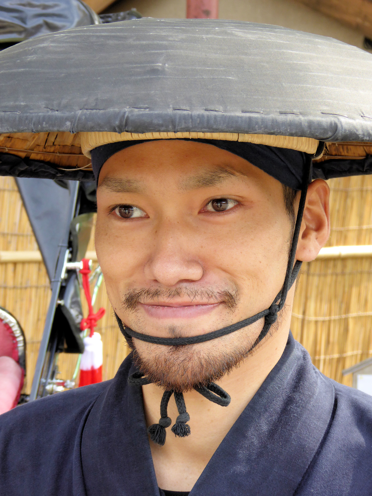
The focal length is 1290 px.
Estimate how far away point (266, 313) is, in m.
0.88
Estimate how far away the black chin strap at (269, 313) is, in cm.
94.5
